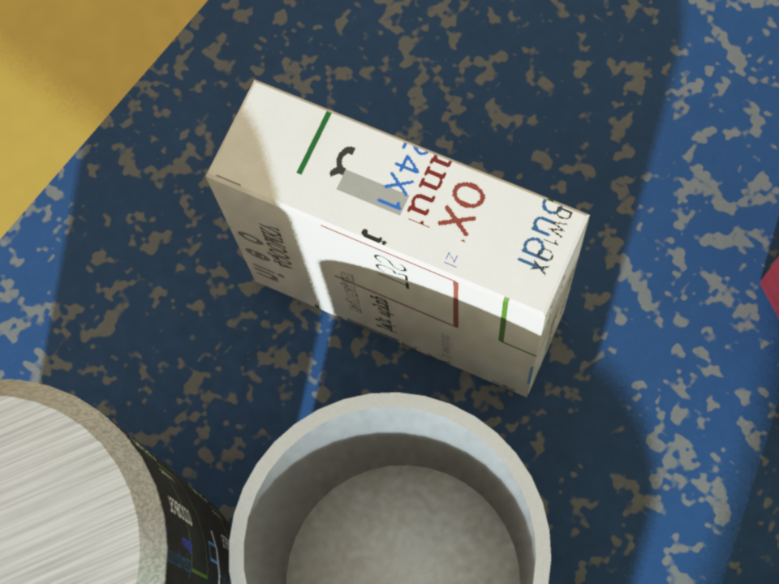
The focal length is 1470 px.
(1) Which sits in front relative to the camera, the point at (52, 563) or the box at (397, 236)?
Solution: The point at (52, 563)
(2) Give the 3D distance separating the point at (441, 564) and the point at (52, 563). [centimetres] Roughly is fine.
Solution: 14 centimetres
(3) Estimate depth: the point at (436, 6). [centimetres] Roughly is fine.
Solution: 42 centimetres
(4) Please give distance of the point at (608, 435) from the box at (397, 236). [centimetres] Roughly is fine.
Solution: 10 centimetres
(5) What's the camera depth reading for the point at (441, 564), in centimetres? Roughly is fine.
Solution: 37 centimetres
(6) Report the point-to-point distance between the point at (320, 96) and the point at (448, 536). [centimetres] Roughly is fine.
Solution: 13 centimetres
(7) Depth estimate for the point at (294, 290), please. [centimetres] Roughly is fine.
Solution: 39 centimetres
